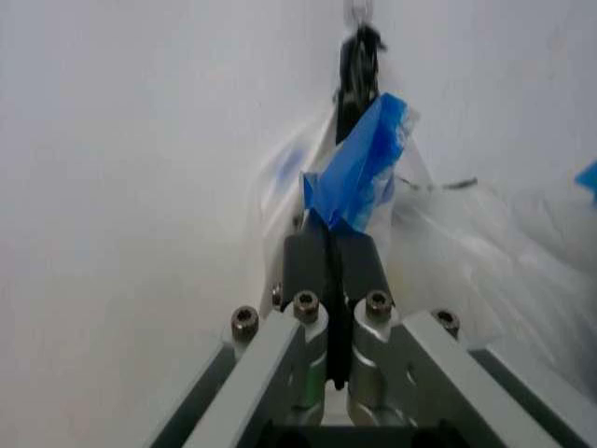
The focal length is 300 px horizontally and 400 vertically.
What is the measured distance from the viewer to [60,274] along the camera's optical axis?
38.6 cm

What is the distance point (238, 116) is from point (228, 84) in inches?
1.21

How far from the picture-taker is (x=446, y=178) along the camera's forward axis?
468 millimetres

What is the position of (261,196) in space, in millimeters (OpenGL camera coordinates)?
(-45, 28, -388)

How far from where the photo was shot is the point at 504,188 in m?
0.494

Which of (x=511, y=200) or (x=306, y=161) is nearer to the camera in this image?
(x=306, y=161)

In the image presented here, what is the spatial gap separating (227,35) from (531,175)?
0.505 metres

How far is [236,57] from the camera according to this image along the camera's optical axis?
14.58 inches

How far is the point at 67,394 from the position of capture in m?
0.423

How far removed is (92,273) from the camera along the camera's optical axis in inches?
15.49

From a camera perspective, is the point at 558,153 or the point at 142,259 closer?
the point at 142,259

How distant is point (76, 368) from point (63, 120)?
0.252 metres

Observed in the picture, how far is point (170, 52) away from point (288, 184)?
0.597ft

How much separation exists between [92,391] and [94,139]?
0.269m

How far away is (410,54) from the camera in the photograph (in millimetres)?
413

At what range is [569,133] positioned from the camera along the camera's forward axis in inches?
19.54

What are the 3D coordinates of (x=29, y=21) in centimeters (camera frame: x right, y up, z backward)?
(-28.8, 16.5, -32.3)

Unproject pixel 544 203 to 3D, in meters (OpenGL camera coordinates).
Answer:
(0.425, 0.030, -0.518)

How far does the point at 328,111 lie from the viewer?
1.274 feet

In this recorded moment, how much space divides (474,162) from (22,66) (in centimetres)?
60.0
